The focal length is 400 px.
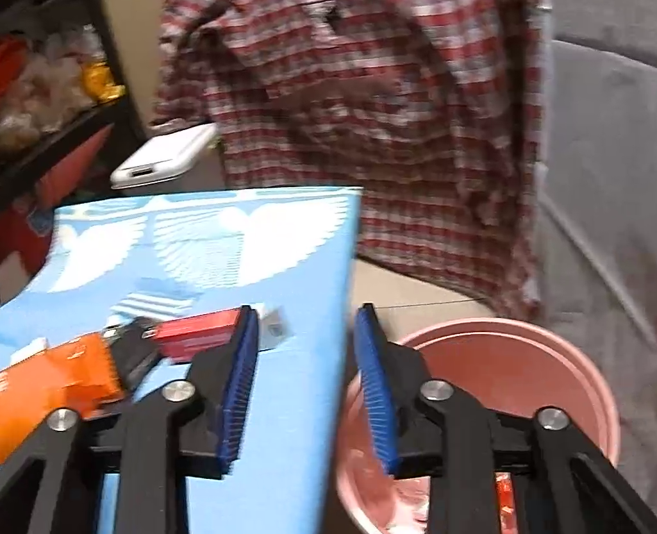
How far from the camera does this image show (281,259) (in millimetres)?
442

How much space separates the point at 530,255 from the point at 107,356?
1.719ft

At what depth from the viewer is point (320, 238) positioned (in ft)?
1.502

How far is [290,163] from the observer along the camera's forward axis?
2.901ft

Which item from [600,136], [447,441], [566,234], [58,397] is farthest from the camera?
[566,234]

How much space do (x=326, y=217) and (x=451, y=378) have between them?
246mm

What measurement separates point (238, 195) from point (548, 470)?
0.538m

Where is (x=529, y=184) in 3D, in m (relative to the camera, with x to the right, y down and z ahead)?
(0.274, -0.105, 0.476)

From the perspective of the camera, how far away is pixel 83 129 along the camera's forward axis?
0.672 meters

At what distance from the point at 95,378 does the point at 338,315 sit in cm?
21.8

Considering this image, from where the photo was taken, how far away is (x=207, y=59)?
740mm

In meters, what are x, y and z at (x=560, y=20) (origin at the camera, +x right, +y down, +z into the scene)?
(0.239, -0.235, 0.285)

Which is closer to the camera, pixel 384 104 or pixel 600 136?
pixel 600 136

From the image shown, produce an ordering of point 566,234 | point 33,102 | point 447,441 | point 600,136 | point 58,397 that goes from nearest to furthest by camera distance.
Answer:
point 447,441 → point 58,397 → point 600,136 → point 566,234 → point 33,102

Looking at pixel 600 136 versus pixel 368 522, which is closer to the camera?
pixel 368 522

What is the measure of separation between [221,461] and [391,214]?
76.4 centimetres

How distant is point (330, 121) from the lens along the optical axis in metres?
0.726

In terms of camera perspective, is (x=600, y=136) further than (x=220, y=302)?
No

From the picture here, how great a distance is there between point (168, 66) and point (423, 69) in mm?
556

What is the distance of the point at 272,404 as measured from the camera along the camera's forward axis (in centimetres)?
28.8

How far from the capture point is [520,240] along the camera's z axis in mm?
544

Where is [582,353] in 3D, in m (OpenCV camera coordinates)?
(0.262, 0.096, 0.339)

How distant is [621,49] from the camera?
8.02 inches
